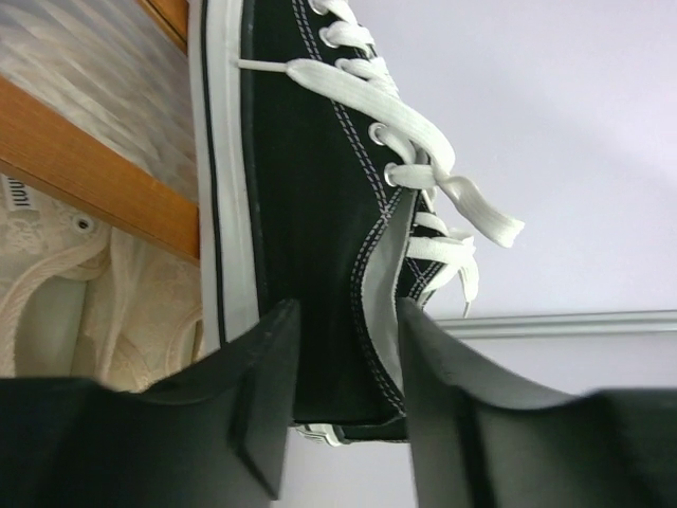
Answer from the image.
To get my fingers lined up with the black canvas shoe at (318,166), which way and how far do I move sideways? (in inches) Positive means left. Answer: +0.4
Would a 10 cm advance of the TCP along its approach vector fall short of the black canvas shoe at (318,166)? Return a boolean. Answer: False
